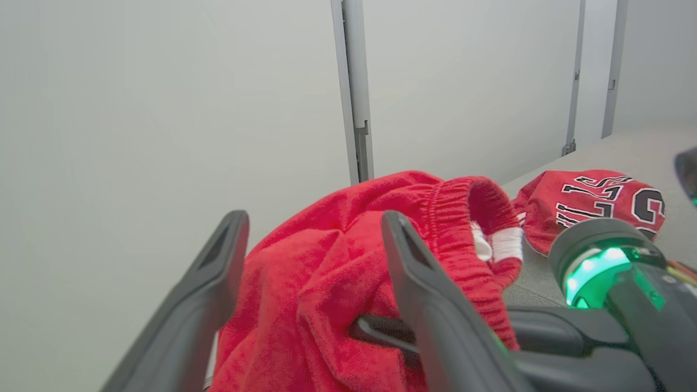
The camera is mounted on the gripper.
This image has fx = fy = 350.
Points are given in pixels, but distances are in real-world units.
1. Please determine how far apart the spot at pixel [327, 84] and the spot at pixel [385, 195] are. Answer in a sentence.
The straight-line distance between the spot at pixel [327, 84] and the spot at pixel [385, 195] is 60.3 cm.
2. Work out how far the spot at pixel [600, 209] is from the spot at pixel [56, 159]. Answer in a sentence.
distance from the spot at pixel [600, 209] to the spot at pixel [56, 159] is roughly 73.1 cm
3. The spot at pixel [60, 387] and the spot at pixel [281, 50]: distance? Answer in a sentence.
The spot at pixel [281, 50] lies at a distance from the spot at pixel [60, 387] of about 69.7 cm.
4. Is the spot at pixel [281, 50] further away from the camera than the spot at pixel [56, 251]? Return a boolean.
true
5. How far is the spot at pixel [56, 159] beyond the spot at pixel [385, 195] as seen from the camera? Answer in a sentence.
Subtracting the depth of the spot at pixel [385, 195] from that of the spot at pixel [56, 159] gives 29.3 cm.
6. What's the z-distance of the spot at pixel [600, 209] from the camera? Answer in a sentence.
The distance between the lens and the spot at pixel [600, 209] is 44.0 cm.
7. Say the depth of the spot at pixel [327, 84]. Answer in a sentence.
The distance from the camera to the spot at pixel [327, 84] is 72.3 cm.
8. How far is the spot at pixel [60, 387] from where the picture was taken? Answer in a sentence.
The distance from the camera to the spot at pixel [60, 387] is 52.7 cm.
